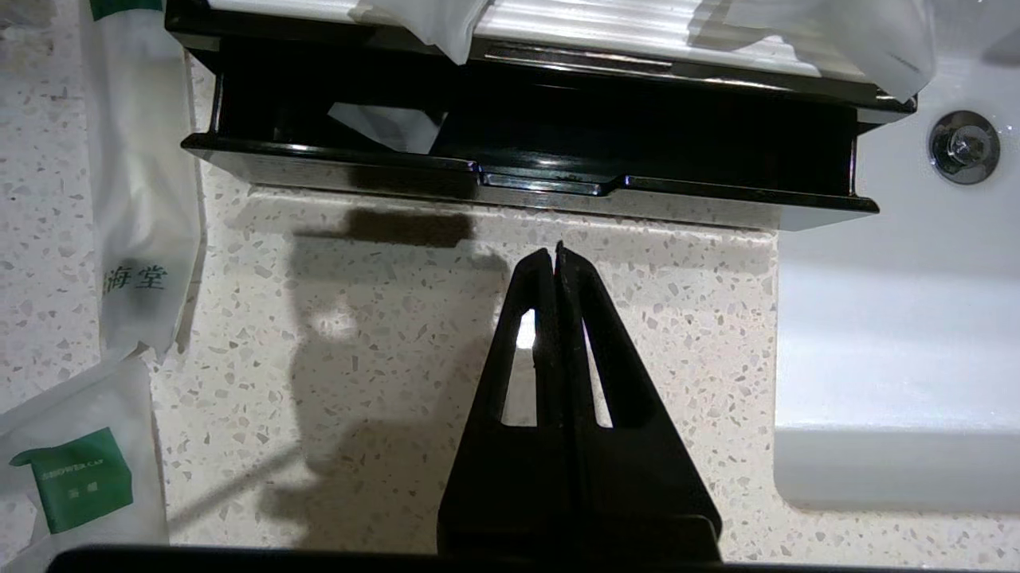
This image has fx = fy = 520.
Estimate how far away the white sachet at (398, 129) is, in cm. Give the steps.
Real size ~ 3.5 cm
Edge pixels: (343, 124), (437, 133)
Apparent size = sqrt((437 - 343)**2 + (133 - 124)**2) = 94 px
Distance = focal length * real size / apparent size = 520 * 3.5 / 94 = 19.4 cm
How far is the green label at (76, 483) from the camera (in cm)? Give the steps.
Real size ~ 2.6 cm
Edge pixels: (60, 445), (92, 519)
Apparent size = sqrt((92 - 60)**2 + (519 - 445)**2) = 81 px
Distance = focal length * real size / apparent size = 520 * 2.6 / 81 = 16.7 cm
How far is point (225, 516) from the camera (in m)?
0.194
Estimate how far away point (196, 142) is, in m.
0.146
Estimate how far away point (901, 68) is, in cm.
14.1
